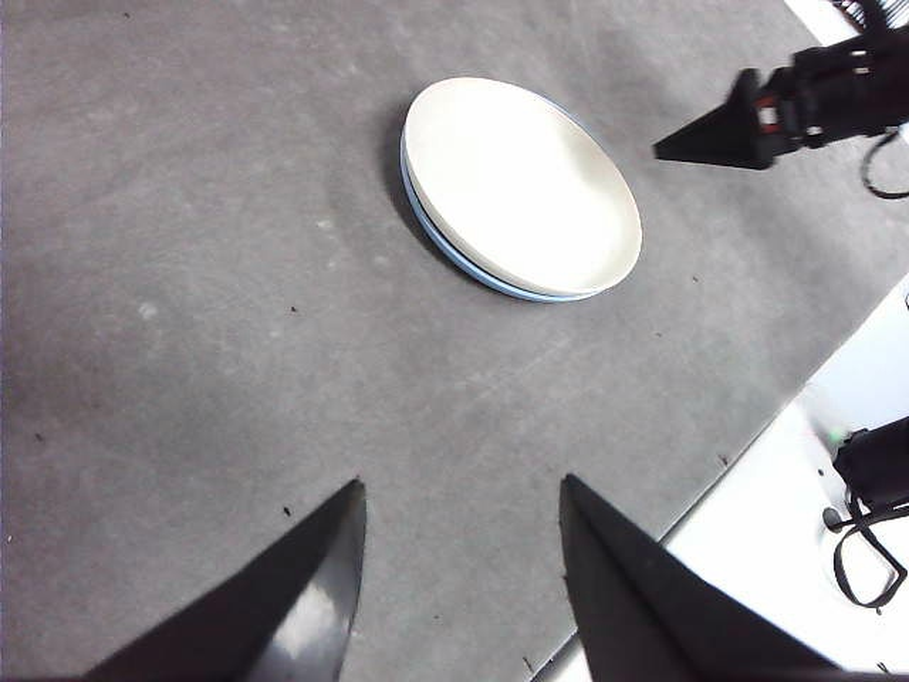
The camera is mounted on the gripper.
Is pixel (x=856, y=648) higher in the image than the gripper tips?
No
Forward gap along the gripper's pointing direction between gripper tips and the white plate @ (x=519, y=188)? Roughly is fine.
~17 inches
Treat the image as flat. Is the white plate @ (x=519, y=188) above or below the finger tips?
Above
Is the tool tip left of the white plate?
Yes
